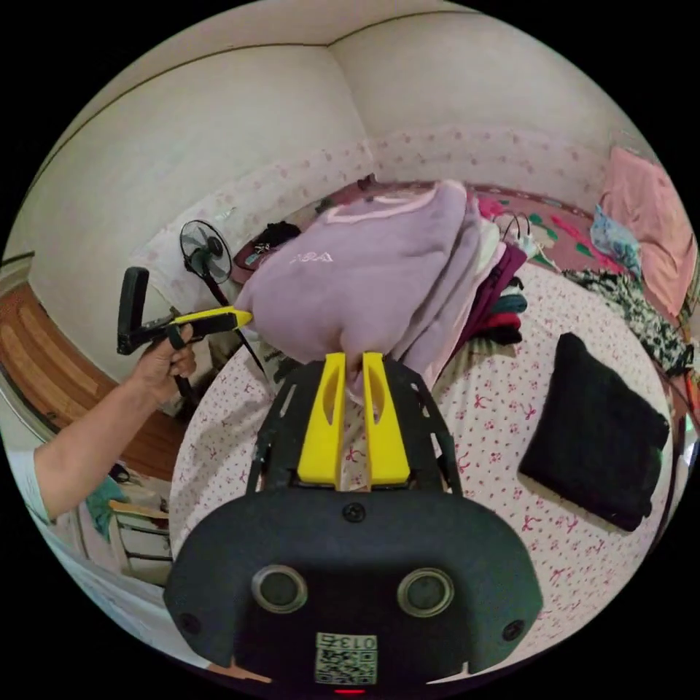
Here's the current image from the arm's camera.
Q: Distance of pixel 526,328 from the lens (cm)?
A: The depth is 31.6 cm.
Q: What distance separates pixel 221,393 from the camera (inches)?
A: It's about 18.4 in away.
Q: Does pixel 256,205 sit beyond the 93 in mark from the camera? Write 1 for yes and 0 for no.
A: 0
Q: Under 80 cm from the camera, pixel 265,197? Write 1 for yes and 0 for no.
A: 0
